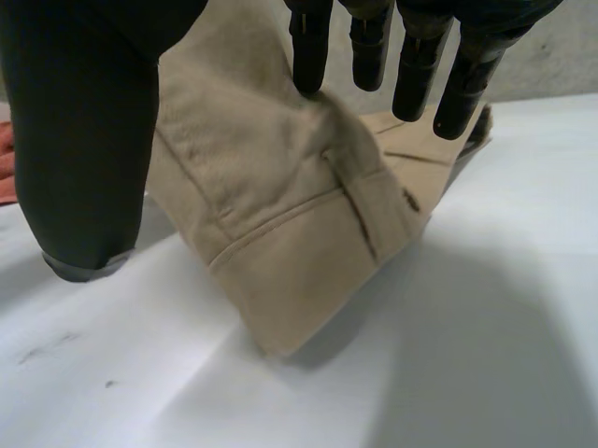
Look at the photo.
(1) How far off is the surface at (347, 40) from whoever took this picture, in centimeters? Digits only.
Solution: 69.6
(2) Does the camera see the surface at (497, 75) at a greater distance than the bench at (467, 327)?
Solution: Yes.
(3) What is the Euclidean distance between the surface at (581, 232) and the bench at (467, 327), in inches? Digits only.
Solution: 3.9
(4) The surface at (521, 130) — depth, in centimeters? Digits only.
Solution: 40.0
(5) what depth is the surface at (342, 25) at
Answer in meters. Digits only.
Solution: 0.688
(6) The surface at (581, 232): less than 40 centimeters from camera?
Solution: Yes.
